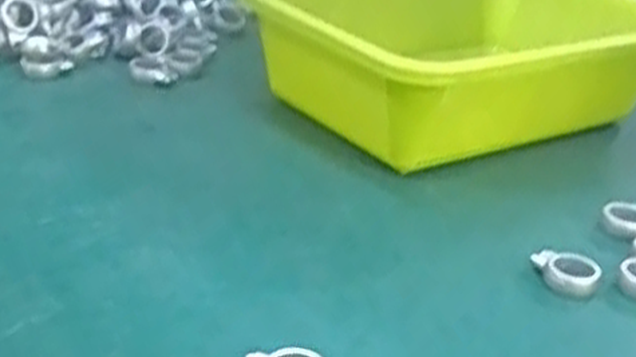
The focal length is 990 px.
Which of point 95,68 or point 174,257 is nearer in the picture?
point 174,257

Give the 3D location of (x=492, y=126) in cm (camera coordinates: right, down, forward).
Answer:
(10.1, -3.0, 57.9)

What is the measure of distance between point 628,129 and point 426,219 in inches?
8.63

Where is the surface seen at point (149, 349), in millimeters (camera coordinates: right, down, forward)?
(-68, 69, 395)

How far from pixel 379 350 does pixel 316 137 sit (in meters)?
0.228

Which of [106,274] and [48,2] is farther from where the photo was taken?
[48,2]

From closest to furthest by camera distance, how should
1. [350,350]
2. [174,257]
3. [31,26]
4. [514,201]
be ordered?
[350,350], [174,257], [514,201], [31,26]

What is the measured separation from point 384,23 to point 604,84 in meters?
0.179

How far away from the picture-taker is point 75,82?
25.65 inches

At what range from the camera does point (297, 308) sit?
43.4 centimetres

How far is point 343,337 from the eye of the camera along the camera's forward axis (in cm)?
41.7

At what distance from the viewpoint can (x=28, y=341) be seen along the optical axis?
396mm

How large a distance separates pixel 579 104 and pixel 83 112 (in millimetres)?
309

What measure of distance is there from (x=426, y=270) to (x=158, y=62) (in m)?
0.289

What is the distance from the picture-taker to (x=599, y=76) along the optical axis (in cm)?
61.0

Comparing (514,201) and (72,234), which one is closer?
(72,234)

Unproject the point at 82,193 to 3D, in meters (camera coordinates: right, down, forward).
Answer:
(-0.124, 0.008, 0.516)

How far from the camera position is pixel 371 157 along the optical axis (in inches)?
23.12

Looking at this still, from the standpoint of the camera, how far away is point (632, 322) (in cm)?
45.6

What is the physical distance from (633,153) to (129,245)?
34.1 centimetres

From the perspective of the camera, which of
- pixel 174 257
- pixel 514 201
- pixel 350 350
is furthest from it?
pixel 514 201

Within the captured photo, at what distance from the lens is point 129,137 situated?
587mm

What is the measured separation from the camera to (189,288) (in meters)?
0.436
